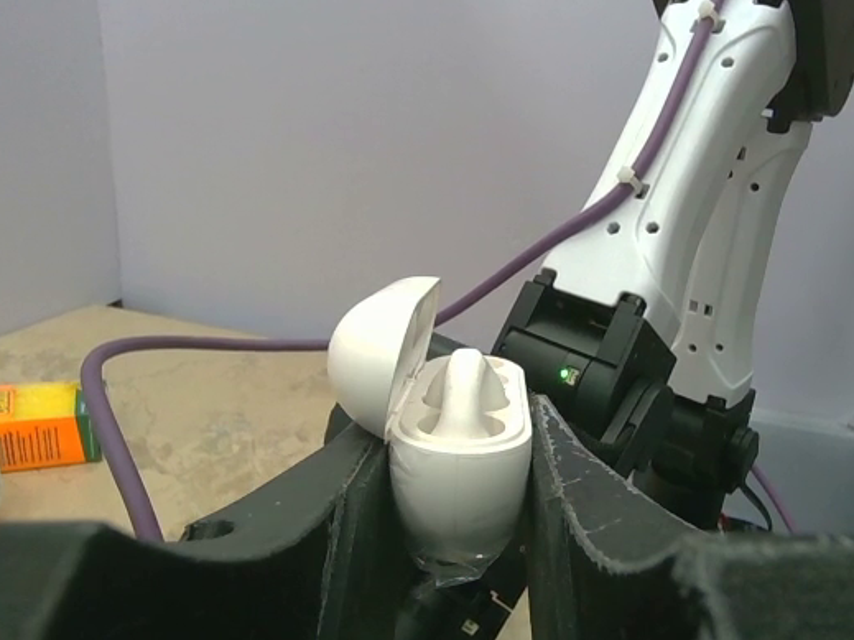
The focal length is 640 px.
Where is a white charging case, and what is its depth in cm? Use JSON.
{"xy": [453, 422], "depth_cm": 10.7}
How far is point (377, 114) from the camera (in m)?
0.775
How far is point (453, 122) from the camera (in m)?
0.757
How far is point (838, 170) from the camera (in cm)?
68.3
